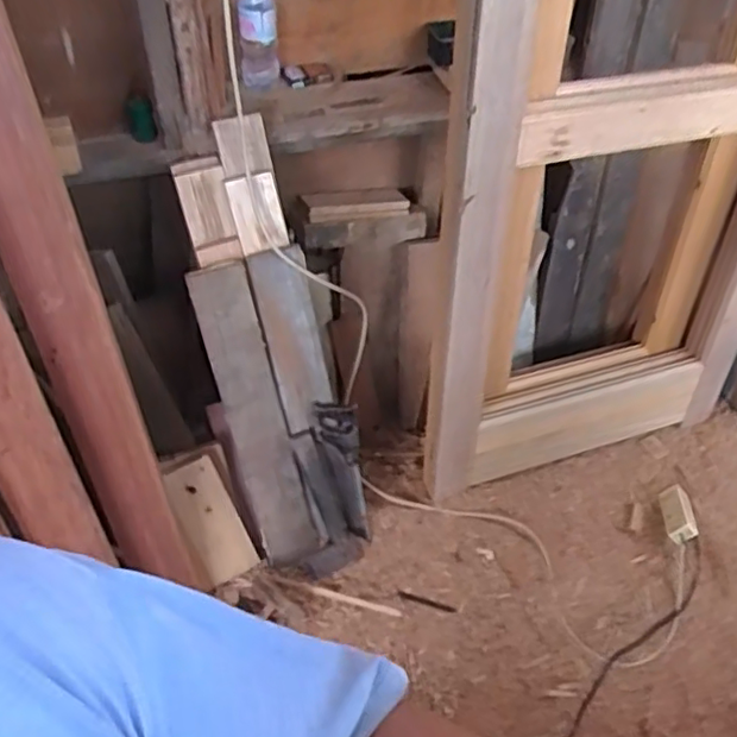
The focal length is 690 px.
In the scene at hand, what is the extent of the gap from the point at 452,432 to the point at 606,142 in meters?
0.69

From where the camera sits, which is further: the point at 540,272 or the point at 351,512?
the point at 540,272

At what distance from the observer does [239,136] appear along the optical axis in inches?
49.98

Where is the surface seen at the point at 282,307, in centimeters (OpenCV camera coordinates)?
(-16.4, -11.9, 133.4)

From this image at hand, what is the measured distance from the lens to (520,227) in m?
1.26

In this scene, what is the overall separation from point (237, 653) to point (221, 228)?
1106 mm

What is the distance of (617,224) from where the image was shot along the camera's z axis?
65.30 inches

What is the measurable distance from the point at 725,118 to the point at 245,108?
887 millimetres

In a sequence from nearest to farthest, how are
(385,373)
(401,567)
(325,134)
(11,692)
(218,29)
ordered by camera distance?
(11,692) → (218,29) → (325,134) → (401,567) → (385,373)

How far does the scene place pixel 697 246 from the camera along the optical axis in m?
1.57

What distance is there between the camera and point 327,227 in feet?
5.02

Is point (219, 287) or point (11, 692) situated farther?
point (219, 287)

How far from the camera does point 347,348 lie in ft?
5.52

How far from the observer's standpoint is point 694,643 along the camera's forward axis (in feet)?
4.76

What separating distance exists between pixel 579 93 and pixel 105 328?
86.5cm

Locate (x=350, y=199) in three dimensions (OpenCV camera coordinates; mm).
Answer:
(-42, -401, 1624)

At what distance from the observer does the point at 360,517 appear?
1.55m

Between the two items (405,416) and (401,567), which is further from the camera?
(405,416)

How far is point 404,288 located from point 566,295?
47.3 cm

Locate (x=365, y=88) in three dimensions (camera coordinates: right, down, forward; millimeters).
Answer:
(-5, -579, 1413)

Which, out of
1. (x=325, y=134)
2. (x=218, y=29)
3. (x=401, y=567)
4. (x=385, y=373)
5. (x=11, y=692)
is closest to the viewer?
(x=11, y=692)

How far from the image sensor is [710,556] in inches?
63.16

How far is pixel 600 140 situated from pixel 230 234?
69.7cm
